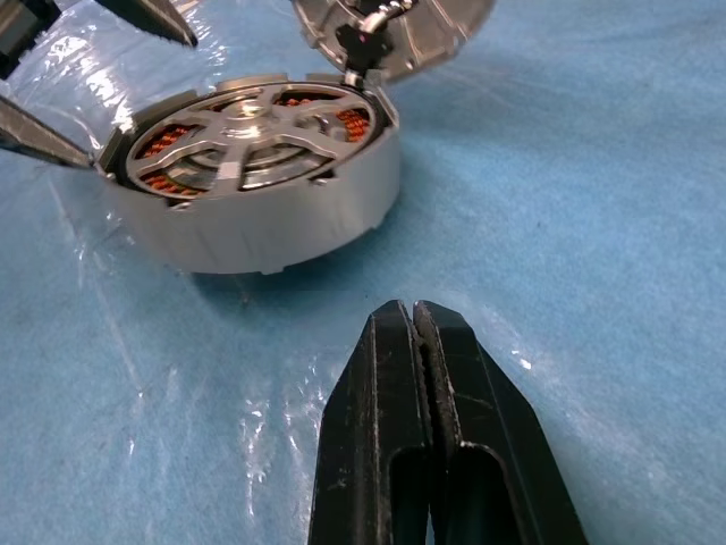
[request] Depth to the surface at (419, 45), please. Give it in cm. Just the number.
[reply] 13.8
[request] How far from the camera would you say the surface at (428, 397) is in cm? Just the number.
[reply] 6.9
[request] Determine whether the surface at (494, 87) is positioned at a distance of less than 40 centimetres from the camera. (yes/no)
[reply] Yes
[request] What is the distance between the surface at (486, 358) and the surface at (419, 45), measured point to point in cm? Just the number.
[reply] 10.7
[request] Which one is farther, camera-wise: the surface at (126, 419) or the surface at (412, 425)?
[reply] surface at (126, 419)
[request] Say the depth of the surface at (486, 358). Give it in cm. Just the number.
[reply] 7.3
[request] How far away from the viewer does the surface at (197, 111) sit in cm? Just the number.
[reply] 15.5
